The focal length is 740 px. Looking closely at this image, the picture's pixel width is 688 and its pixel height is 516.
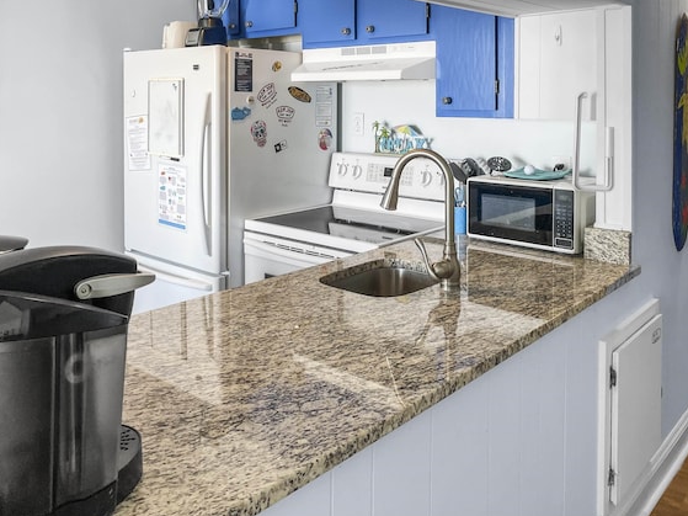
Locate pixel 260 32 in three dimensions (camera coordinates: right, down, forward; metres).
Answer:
(-0.42, -1.12, 3.71)

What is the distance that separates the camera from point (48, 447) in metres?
0.80

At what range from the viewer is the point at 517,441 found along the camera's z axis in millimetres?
1773

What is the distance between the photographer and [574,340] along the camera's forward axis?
80.6 inches

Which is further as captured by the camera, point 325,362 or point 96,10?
point 96,10

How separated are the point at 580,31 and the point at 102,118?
245cm

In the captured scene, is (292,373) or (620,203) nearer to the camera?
(292,373)

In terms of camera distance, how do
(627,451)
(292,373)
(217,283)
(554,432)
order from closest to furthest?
(292,373) → (554,432) → (627,451) → (217,283)

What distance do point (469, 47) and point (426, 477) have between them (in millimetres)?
1885

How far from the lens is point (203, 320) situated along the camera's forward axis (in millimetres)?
1794

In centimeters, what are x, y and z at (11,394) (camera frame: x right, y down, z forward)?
(-34, 14, 77)

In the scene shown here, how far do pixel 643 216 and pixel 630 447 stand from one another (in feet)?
2.46

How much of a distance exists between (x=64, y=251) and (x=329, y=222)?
8.59ft

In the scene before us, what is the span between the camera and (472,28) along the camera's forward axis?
2.80 metres

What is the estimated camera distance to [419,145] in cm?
347

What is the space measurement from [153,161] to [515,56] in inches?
72.0

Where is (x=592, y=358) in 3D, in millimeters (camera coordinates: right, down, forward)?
(725, 294, 2169)

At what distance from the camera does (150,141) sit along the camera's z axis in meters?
3.57

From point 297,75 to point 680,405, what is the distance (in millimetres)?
2145

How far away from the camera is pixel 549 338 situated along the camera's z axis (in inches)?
74.6

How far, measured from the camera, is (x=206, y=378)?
1.40m

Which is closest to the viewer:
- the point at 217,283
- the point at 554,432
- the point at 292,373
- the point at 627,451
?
the point at 292,373

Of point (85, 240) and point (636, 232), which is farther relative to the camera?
point (85, 240)
